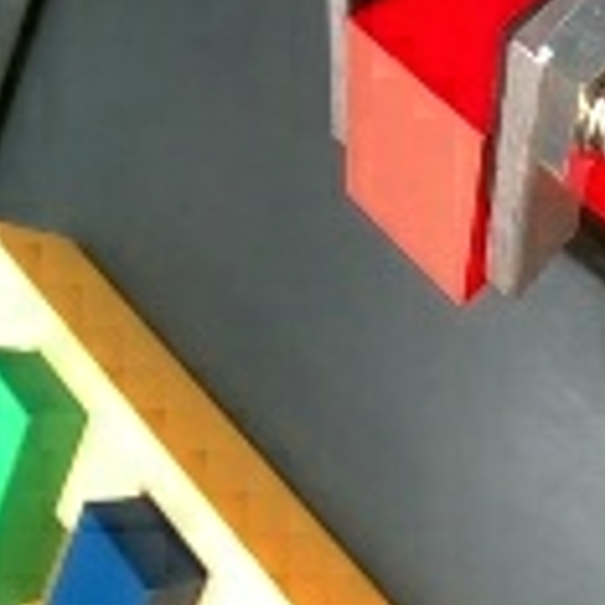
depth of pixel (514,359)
The distance between the lens and pixel (514,359) is 28.0 centimetres.
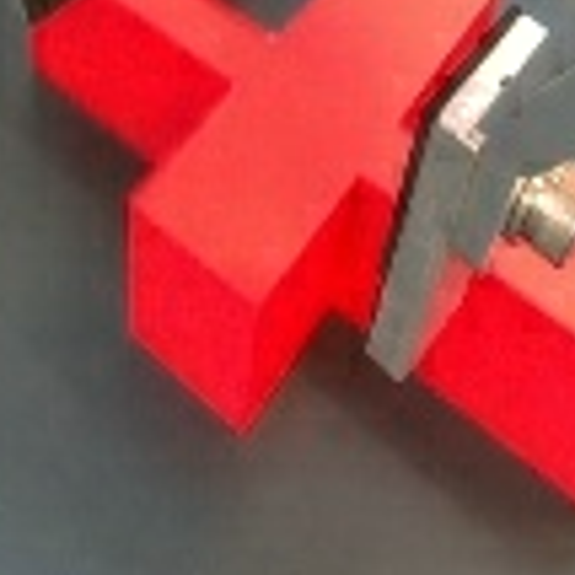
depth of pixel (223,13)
The distance between the lens and pixel (223,13) is 18.5 centimetres.
